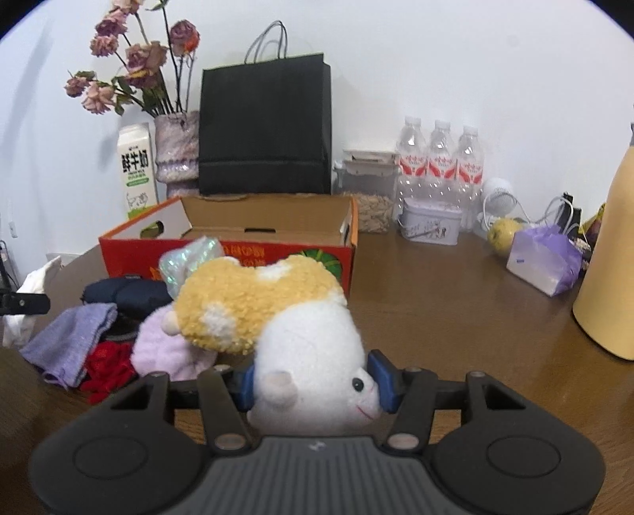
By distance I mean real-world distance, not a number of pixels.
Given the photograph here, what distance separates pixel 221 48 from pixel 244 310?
67.1 cm

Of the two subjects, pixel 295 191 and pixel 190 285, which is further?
pixel 295 191

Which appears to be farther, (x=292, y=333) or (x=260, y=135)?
(x=260, y=135)

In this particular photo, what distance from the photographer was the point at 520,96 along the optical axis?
42.8 cm

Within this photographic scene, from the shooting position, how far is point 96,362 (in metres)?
0.175

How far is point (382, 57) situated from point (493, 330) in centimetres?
54.8

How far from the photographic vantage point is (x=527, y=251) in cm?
36.2

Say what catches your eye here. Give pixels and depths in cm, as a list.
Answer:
- lilac plush (167, 349): 19.0 cm
- purple cloth (75, 337): 20.5 cm
- yellow-and-white plush toy (277, 305): 13.5 cm
- tin (430, 226): 48.0 cm
- apple (503, 234): 42.1 cm
- navy pouch (127, 293): 25.5 cm

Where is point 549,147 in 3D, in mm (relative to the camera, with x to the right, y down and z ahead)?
(533, -319, 466)

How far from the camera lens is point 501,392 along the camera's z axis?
0.236ft

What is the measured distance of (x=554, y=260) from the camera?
322 millimetres

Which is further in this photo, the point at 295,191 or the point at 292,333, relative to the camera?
the point at 295,191

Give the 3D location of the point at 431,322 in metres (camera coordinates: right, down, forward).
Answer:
(0.117, 0.038, 0.290)

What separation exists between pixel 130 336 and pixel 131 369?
0.053 meters

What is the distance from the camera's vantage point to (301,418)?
0.098 m

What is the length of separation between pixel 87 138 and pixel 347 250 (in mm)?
915

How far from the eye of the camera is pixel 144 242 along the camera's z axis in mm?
294

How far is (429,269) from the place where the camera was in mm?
399
